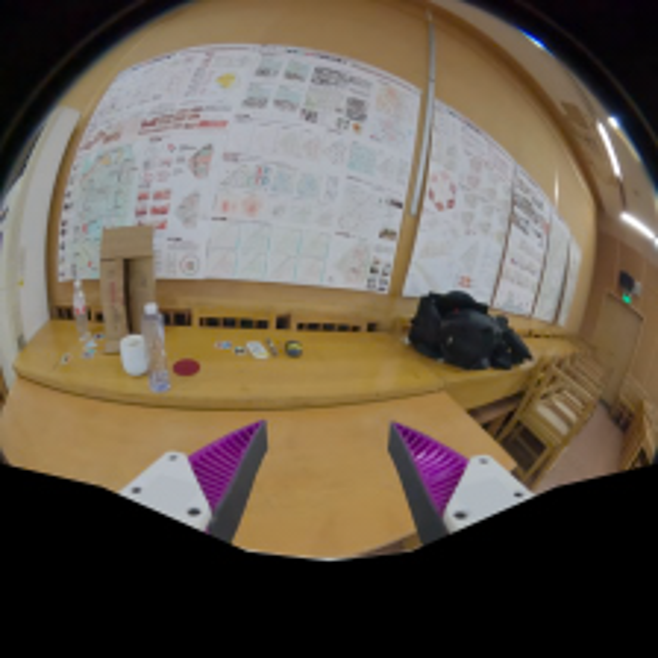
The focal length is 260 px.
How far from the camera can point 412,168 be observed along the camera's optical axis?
1004 mm

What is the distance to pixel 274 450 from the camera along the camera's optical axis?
0.55 m

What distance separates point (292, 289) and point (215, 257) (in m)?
0.35

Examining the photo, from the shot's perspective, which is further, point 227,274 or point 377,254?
point 377,254

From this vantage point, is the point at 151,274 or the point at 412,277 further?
the point at 412,277

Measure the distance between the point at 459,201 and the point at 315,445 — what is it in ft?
4.49

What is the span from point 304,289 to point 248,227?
1.165ft

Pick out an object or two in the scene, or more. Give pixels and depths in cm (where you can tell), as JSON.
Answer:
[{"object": "wooden table", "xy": [324, 412], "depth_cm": 71.3}, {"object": "small white cup", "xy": [133, 356], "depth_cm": 54.4}, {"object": "tall light box", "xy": [118, 295], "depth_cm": 64.1}, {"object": "black bag", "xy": [471, 330], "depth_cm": 95.5}, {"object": "wooden chair", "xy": [565, 406]}, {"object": "clear plastic bottle", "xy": [157, 348]}]

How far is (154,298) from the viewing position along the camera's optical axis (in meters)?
0.75

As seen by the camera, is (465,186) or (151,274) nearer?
(151,274)

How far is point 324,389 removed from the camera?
0.75 m

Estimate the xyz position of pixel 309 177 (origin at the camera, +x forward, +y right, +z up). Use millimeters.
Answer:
(893, -77, 596)

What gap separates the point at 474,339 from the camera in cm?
96.8

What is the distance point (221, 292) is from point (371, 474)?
85.8 centimetres

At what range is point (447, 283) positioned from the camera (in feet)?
4.42

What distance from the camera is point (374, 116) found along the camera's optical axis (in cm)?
83.9

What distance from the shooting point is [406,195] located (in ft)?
3.46

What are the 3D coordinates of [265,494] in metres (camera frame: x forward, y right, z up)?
(0.426, -0.128, -0.336)
